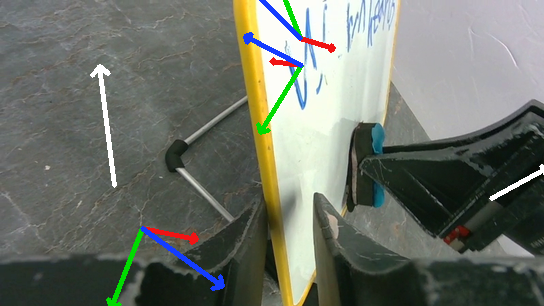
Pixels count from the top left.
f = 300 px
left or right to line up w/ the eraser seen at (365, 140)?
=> right
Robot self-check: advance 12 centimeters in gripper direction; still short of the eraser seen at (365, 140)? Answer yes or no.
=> no
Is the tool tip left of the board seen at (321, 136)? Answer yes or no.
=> yes
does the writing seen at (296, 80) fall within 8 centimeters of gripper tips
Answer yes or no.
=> yes
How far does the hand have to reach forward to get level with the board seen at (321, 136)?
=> 3.9 centimeters
